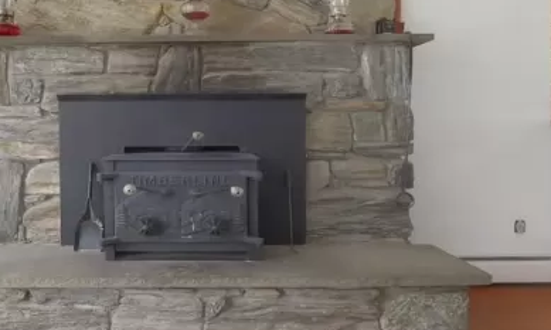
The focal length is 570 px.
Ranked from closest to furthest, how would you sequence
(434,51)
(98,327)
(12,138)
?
1. (98,327)
2. (12,138)
3. (434,51)

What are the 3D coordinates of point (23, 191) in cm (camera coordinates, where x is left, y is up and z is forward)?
(135, -15, 289)

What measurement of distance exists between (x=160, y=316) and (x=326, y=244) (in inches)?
40.3

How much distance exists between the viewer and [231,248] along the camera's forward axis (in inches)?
104

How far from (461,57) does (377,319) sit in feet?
5.67

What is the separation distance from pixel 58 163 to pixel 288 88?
130 cm

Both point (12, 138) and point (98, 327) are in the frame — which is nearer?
point (98, 327)

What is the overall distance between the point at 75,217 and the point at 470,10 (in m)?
2.56

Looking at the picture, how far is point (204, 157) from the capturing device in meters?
2.60

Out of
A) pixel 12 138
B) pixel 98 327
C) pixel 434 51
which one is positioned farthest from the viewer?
pixel 434 51

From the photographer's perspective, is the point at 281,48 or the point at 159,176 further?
the point at 281,48

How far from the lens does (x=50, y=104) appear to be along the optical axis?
9.51 feet

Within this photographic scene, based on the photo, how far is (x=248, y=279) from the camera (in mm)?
2421

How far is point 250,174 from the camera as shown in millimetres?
2606

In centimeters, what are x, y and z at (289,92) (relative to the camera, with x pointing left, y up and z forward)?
(-7, 39, 304)

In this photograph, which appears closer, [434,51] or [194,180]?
[194,180]

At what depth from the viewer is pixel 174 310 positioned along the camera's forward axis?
242 cm

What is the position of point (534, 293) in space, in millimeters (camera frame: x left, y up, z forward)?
(-1433, -714, 3505)

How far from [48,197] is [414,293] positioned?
73.2 inches

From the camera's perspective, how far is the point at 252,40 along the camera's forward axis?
2961mm

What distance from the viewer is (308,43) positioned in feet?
10.1

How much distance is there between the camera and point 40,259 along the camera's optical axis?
8.41ft

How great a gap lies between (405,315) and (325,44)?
142 cm
